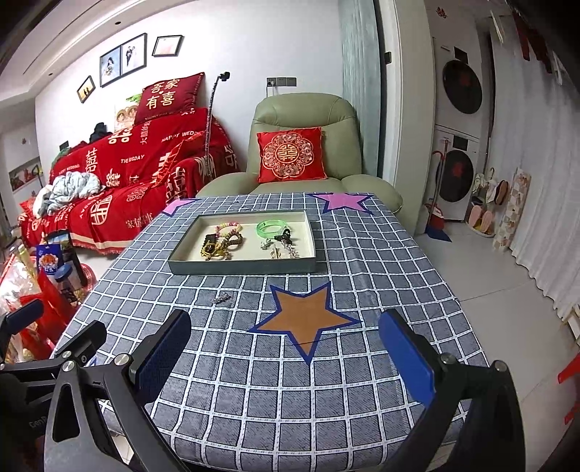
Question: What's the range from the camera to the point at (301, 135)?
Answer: 1263 millimeters

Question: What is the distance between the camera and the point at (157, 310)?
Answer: 338 millimeters

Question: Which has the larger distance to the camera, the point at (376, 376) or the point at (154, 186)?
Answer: the point at (154, 186)

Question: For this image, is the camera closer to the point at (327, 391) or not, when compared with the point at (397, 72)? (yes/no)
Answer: yes

